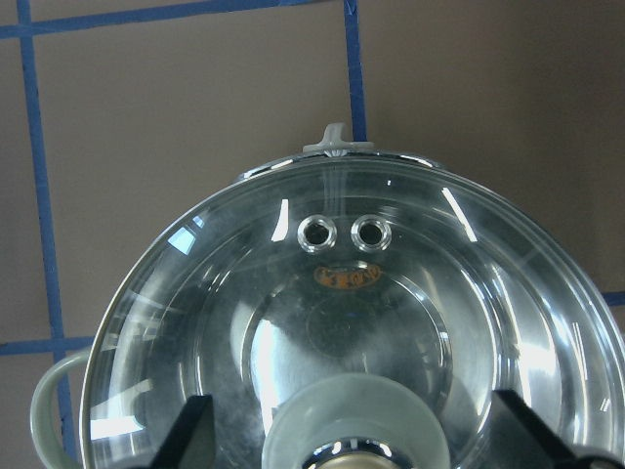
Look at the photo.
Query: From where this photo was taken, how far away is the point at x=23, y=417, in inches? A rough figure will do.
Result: 13 inches
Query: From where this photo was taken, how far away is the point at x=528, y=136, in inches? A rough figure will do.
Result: 13 inches
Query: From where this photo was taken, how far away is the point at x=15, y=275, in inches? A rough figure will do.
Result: 13 inches
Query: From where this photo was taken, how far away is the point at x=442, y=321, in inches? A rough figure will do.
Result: 10 inches
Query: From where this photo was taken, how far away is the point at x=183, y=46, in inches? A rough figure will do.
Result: 13 inches
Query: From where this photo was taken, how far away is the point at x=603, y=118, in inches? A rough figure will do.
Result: 12 inches
